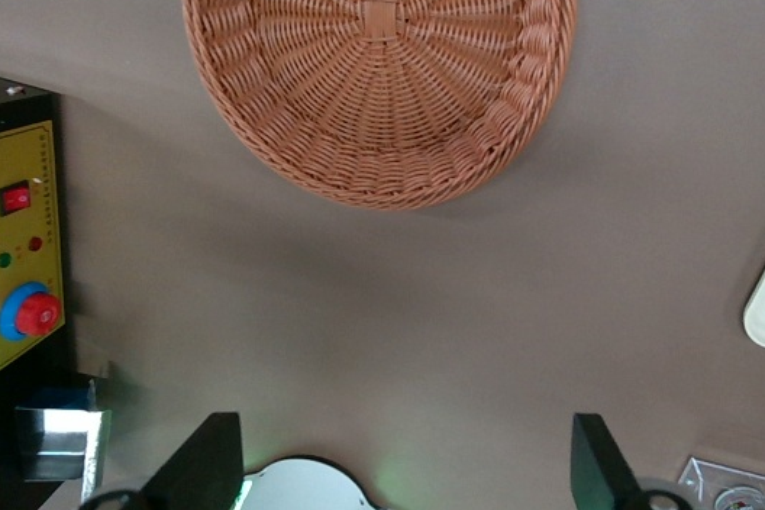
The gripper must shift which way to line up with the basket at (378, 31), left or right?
left

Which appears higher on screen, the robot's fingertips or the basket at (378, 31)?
the basket at (378, 31)

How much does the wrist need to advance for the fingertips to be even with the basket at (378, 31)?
321 mm

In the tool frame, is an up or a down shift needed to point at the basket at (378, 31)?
up

